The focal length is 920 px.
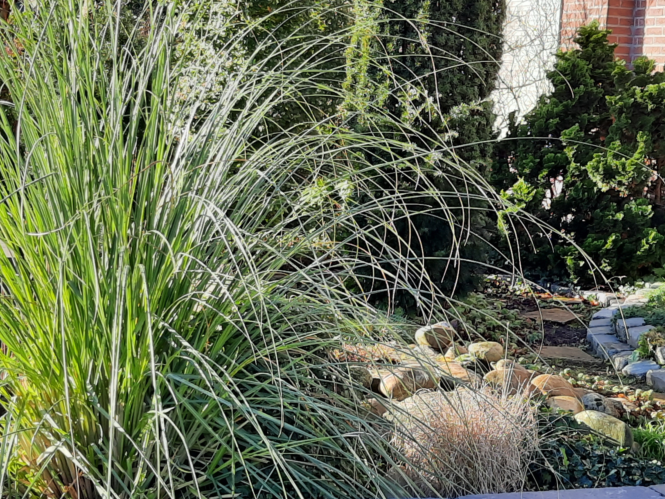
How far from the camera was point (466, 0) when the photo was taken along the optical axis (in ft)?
15.1

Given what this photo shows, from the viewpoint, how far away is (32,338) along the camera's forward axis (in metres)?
2.10

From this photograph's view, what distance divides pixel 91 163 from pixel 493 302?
3.35 meters

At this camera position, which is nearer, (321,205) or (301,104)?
(321,205)

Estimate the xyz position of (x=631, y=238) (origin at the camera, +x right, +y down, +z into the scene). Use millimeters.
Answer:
(1792, -63, 5522)

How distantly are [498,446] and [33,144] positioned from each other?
4.48 ft

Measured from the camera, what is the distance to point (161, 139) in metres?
2.12

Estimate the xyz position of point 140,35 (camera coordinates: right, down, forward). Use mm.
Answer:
(-1118, -1243, 5372)

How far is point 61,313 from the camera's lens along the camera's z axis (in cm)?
177

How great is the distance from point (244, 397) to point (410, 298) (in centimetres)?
286

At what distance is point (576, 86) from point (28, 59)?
430 cm

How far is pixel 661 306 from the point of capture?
191 inches

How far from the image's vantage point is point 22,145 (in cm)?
321

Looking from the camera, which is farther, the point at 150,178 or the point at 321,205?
the point at 321,205

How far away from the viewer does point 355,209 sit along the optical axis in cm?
215

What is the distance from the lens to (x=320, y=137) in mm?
2138

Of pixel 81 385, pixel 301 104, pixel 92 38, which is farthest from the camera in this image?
pixel 301 104

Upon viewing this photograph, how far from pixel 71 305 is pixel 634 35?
6376 millimetres

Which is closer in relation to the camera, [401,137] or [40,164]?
[40,164]

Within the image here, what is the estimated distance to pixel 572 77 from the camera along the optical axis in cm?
577

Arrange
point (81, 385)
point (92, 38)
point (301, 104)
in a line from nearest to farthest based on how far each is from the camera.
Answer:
point (81, 385)
point (92, 38)
point (301, 104)

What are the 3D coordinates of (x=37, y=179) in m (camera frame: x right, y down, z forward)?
(-0.53, -0.12, 1.65)

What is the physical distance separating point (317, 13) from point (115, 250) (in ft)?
7.41
